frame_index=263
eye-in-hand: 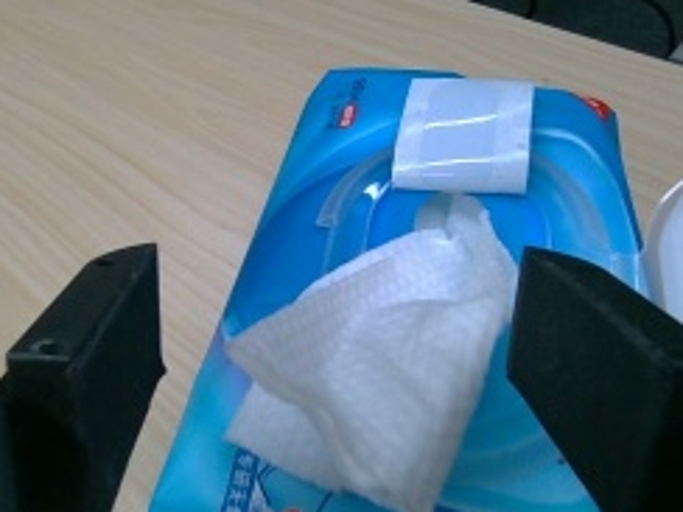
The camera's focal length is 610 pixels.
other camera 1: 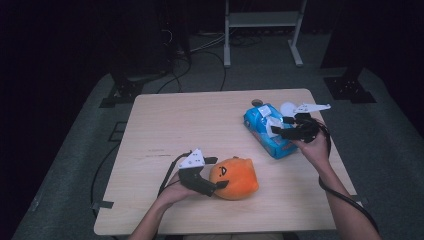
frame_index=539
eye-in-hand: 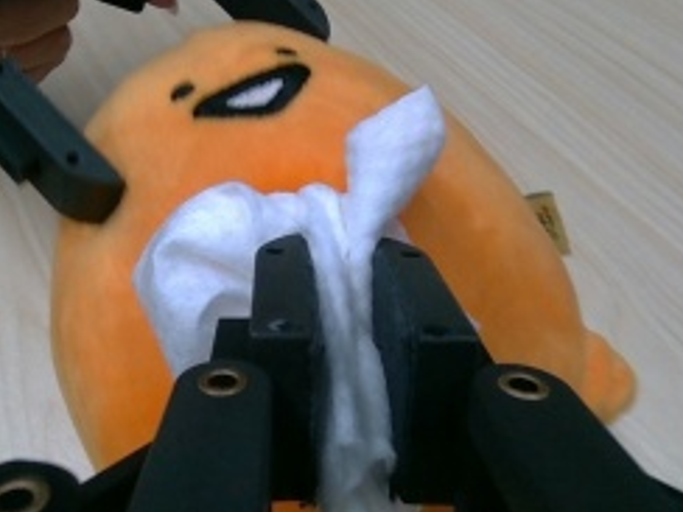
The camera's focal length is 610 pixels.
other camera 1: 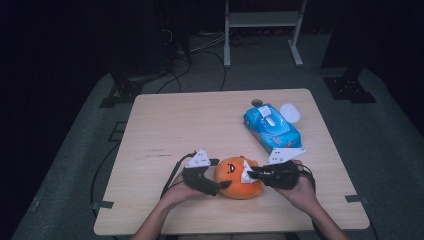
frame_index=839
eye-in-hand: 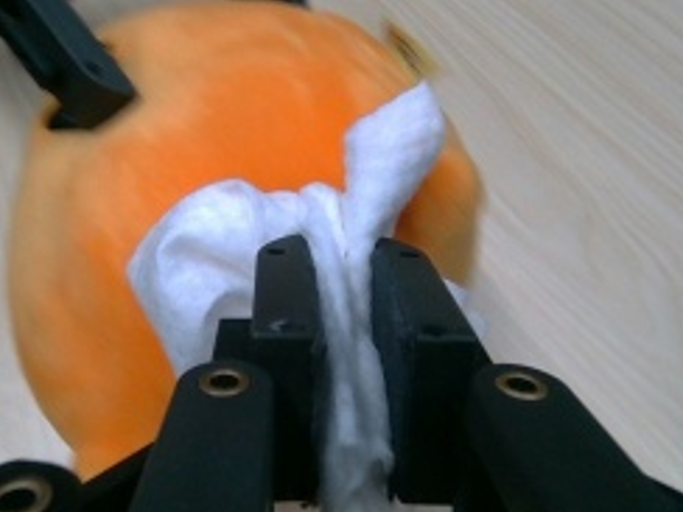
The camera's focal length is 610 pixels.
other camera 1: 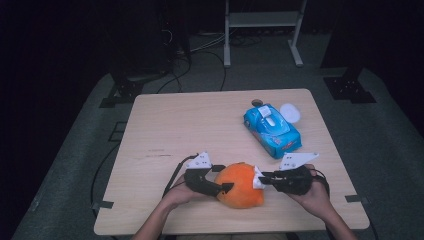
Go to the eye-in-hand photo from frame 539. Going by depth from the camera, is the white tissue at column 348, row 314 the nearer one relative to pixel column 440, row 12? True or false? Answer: True
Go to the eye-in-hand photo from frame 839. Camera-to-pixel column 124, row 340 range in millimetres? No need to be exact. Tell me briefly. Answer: Depth: 100 mm.
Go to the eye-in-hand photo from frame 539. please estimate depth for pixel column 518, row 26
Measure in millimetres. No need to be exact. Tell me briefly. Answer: Roughly 319 mm.
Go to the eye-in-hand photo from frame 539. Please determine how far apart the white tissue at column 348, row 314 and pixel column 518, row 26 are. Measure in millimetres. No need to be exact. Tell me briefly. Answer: I'd say 278 mm.
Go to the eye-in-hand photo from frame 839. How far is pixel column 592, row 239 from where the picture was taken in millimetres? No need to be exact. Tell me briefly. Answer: Somewhere near 234 mm.
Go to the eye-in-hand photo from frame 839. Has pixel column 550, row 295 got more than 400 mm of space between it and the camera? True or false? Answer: False
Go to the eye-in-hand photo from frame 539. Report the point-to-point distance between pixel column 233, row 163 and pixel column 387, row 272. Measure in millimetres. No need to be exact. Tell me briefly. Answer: They're about 47 mm apart.
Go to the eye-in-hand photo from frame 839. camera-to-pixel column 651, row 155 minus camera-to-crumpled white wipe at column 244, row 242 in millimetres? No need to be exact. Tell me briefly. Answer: 167 mm more distance.
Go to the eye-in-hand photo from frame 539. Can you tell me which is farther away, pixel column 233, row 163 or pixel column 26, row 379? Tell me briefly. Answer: Pixel column 26, row 379 is further away.
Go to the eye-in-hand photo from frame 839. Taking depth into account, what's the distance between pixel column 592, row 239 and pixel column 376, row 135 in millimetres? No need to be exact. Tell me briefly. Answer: Just about 152 mm.
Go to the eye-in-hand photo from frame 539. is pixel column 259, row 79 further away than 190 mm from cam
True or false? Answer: False
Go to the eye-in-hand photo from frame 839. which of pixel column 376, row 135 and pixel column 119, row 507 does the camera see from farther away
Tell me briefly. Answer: Pixel column 376, row 135 is the farther one.
